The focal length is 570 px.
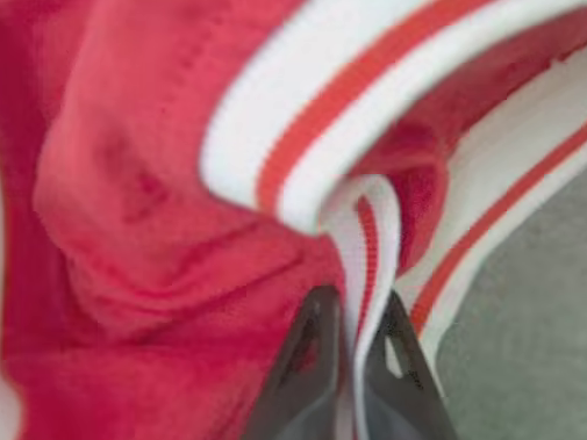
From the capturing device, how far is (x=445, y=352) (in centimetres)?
12.0

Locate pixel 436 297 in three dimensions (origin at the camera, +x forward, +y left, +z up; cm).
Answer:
(12.0, -3.0, -1.7)

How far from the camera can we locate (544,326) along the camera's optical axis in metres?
0.11

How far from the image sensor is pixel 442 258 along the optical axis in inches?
4.71

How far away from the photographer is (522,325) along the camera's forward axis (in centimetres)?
11.6

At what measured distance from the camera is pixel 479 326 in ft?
0.39

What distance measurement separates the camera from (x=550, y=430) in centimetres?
10.6

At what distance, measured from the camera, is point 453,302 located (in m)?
0.12

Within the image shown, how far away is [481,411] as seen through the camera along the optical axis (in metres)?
0.11

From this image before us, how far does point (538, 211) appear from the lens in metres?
0.12

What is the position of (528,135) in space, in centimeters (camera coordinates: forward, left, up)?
(12.0, -5.0, 1.8)

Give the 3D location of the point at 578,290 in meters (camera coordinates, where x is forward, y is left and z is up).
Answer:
(0.114, -0.060, -0.015)
